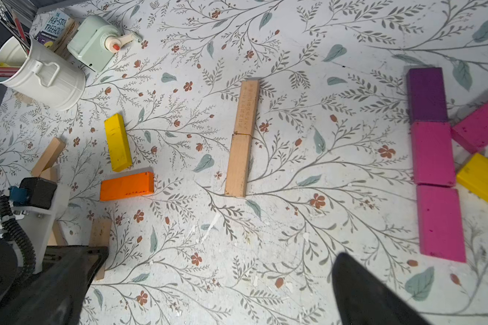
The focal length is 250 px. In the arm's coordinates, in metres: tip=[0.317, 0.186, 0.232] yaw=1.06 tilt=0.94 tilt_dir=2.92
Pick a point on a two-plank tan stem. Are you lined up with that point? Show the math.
Two-plank tan stem: at (241, 138)
Spot straight below the gripper: (281, 252)
Error right in the picture ~ -0.037 m
Error up in the picture ~ 0.128 m
Picture right, in the arm's axes = (cos(yaw), sin(yaw)) = (cos(1.06), sin(1.06)) = (0.489, 0.872)
Picture up, in the arm's axes = (-sin(yaw), cos(yaw)) = (-0.872, 0.489)
Move = error right * picture right + error up * picture up = -0.037 * (0.489, 0.872) + 0.128 * (-0.872, 0.489) = (-0.130, 0.030) m
Goal = tip + move = (0.317, 0.186) + (-0.130, 0.030) = (0.187, 0.216) m
Length of the move = sqrt((-0.130)**2 + 0.030**2) = 0.133 m
Lined up (within 0.02 m)? 0.133 >= 0.02, so no
